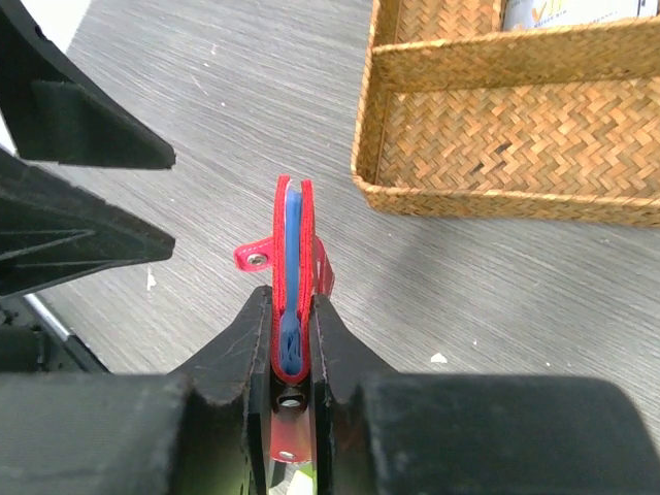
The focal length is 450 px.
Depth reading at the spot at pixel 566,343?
29.1 cm
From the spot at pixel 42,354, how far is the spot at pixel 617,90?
55.8 cm
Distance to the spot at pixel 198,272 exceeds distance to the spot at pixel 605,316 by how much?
12.5 cm
